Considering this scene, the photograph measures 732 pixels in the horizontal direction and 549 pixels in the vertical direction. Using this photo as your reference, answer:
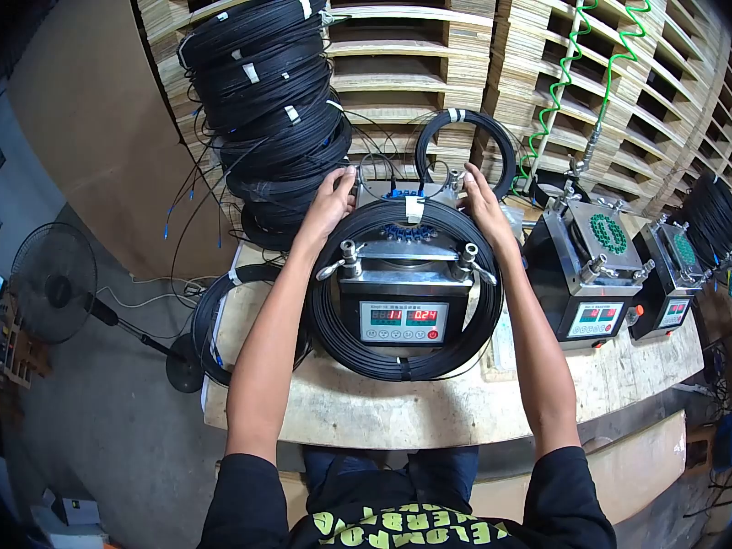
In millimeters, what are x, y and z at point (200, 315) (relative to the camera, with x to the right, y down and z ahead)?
(-413, 99, 604)

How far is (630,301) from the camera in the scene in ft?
1.43

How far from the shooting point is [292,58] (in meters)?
0.39

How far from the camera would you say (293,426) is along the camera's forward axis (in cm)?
51.9

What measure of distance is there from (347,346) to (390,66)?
0.87 meters

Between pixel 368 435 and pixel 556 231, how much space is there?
1.911 feet

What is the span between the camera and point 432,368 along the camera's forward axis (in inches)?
17.97

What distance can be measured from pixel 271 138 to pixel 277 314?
0.38 m

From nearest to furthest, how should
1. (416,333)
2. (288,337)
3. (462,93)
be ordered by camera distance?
(288,337), (416,333), (462,93)

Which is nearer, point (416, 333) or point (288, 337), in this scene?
point (288, 337)

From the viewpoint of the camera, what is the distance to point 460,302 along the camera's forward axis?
458 millimetres

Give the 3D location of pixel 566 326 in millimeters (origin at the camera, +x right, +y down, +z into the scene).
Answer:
(414, 107, 467)

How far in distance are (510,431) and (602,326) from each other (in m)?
0.32

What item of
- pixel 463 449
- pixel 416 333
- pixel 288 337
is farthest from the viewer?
pixel 463 449

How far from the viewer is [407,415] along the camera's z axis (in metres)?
0.53

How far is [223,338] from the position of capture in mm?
621

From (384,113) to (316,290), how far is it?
2.106ft

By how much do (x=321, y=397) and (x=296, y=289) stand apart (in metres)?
0.31

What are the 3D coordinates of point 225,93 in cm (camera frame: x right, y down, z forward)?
(-27.0, -34.5, 40.4)

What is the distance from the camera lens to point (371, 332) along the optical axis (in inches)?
19.40

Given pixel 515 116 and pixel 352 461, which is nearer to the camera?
pixel 352 461

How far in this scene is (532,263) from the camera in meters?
0.64

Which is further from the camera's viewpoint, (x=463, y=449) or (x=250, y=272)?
(x=250, y=272)
